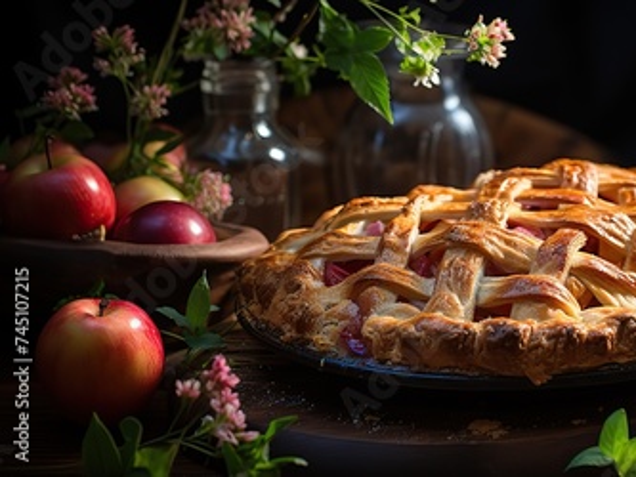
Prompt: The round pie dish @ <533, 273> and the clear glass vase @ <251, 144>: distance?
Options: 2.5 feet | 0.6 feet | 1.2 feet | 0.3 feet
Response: 1.2 feet

